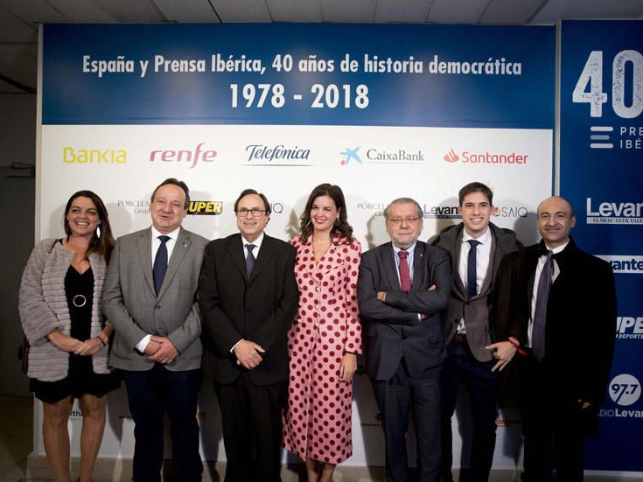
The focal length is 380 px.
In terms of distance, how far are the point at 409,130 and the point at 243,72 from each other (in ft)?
4.51

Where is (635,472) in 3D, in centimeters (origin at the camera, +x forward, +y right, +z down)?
(285, 240, 177)

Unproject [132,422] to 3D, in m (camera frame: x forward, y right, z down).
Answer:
(2.96, -1.47, 1.42)

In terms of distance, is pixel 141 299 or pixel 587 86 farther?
pixel 587 86

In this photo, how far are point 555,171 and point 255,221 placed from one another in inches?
91.4

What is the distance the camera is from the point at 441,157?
291 cm

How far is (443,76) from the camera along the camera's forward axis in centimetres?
291

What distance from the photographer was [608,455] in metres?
2.84

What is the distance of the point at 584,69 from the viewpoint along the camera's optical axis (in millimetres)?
2872

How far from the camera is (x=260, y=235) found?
233cm

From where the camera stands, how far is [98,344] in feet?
7.71

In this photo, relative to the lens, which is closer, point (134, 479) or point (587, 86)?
point (134, 479)

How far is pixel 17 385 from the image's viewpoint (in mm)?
4331

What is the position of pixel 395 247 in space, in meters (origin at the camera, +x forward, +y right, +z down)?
(2.38, 0.47, 0.05)

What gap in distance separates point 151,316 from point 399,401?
1.56 m

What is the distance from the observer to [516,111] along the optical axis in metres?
2.89

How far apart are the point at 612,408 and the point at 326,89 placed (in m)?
3.28

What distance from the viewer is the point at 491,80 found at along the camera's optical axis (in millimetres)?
2897

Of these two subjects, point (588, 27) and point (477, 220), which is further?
point (588, 27)

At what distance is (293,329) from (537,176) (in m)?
2.18

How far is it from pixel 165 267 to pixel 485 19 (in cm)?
299
